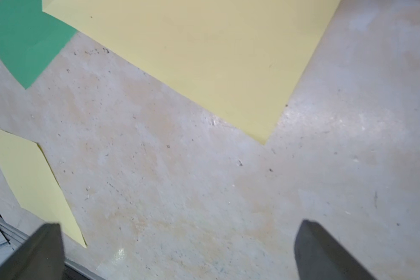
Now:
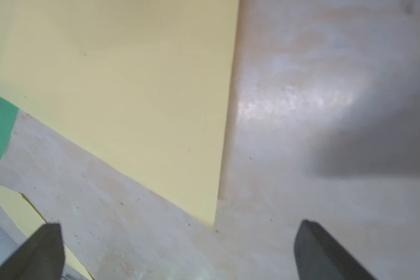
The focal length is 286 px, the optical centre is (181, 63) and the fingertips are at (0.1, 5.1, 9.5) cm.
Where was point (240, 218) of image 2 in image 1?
[303, 155]
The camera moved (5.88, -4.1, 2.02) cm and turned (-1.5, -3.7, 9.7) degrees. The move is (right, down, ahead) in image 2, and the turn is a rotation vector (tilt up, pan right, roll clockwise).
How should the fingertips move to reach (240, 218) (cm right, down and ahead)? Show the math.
In image 1: (303, 155)
Lens distortion: small
Without the rotation = (303, 155) rotated by (1.5, 3.7, -9.7) degrees = (338, 126)
Parallax in x = 338 - 240 = 98 px
Pixels from centre = 338 - 181 = 157 px
Depth = (focal length * move right - pixels from centre * move ahead) / parallax = (286 * 5.88 - 157 * 2.02) / 98 = (1681.68 - 317.14) / 98 = 1364.54 / 98 = 13.9 cm
Right of the camera ≈ 2.9 cm
Down from the camera ≈ 7.0 cm
Offset = (right, down, depth) - fingertips = (2.9, 7.0, 13.9) - (0.1, 5.1, 9.5) = (2.8, 1.9, 4.4) cm
Between the fingers? no
